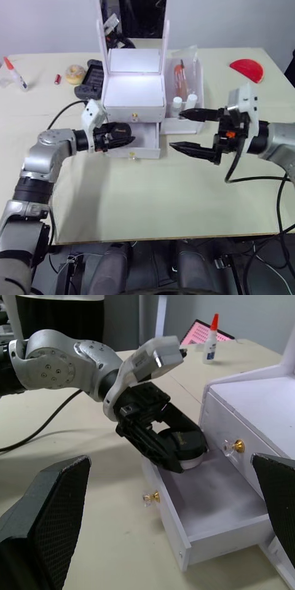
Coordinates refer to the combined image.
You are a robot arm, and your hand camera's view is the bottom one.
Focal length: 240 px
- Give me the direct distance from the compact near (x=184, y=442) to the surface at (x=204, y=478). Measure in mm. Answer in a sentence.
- The segment joining the compact near (x=184, y=442) and the surface at (x=204, y=478) has a length of 76 millimeters.
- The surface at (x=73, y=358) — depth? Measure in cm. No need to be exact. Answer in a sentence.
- The surface at (x=73, y=358) lies at roughly 26 centimeters from the camera.
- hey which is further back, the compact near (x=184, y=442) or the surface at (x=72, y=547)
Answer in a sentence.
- Of the compact near (x=184, y=442) and the surface at (x=72, y=547), the one with the larger depth is the compact near (x=184, y=442).
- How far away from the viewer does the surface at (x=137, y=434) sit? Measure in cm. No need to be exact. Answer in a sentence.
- From the lens, the surface at (x=137, y=434) is about 25 centimeters away.
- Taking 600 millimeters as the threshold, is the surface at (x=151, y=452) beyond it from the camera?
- No
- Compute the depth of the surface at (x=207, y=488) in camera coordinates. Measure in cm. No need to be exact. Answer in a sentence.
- Along the camera's viewing axis, the surface at (x=207, y=488) is 30 centimeters out.
